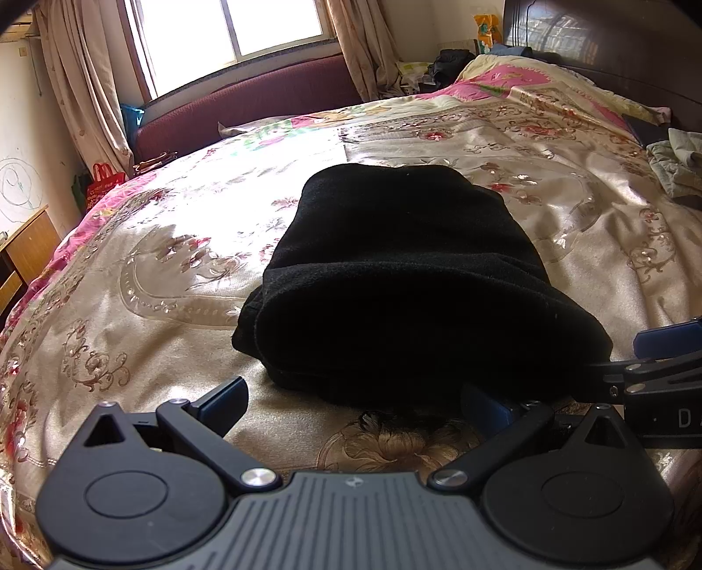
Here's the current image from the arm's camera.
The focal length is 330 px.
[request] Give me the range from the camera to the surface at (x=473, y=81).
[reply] About 94.3 centimeters from the camera.
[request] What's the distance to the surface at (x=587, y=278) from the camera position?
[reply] 22.8 centimeters or so.
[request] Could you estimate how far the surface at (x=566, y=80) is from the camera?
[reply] The surface at (x=566, y=80) sits about 65.0 centimeters away.
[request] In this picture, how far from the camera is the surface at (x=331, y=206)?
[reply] Somewhere near 23.4 centimeters.
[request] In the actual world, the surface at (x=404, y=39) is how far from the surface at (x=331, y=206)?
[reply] The distance is about 233.6 centimeters.
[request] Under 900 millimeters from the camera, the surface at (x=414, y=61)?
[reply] no
